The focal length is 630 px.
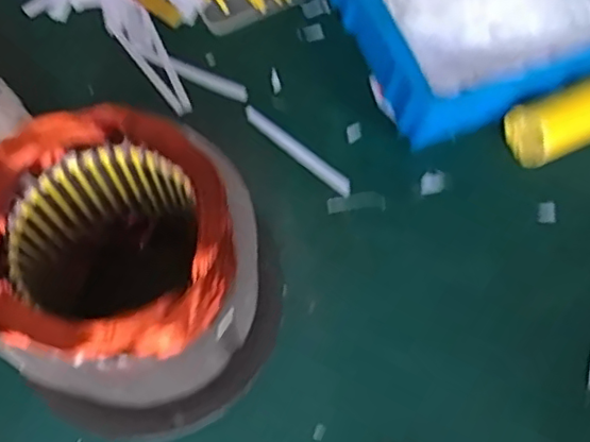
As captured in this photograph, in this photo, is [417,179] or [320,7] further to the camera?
[320,7]

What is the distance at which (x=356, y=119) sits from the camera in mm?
557

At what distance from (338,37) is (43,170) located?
323 millimetres

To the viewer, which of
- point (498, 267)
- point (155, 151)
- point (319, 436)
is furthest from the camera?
point (498, 267)

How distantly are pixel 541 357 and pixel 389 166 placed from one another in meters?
0.195

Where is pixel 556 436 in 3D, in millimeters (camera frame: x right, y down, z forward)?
(193, 159, 465)

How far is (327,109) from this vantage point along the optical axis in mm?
555

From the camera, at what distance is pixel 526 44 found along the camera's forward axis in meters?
0.484

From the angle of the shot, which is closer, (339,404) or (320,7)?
(339,404)

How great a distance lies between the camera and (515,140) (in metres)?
0.551

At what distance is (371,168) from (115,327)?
0.952 feet

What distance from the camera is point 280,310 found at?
19.07 inches

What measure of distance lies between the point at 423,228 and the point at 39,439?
0.330m

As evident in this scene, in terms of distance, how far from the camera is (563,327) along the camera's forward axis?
1.623 feet

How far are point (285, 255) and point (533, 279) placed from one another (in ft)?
0.660

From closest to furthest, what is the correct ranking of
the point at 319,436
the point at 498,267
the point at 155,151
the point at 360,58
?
1. the point at 155,151
2. the point at 319,436
3. the point at 498,267
4. the point at 360,58

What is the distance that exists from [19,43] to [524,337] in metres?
0.523

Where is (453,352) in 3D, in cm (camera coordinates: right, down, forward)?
(12.1, 10.1, 48.2)

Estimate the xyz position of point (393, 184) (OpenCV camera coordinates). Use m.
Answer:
(0.084, -0.031, 0.533)

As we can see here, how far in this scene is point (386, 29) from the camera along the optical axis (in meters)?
0.497

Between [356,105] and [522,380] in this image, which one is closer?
[522,380]

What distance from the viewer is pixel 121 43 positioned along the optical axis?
565mm

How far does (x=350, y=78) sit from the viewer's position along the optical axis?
57.3 centimetres
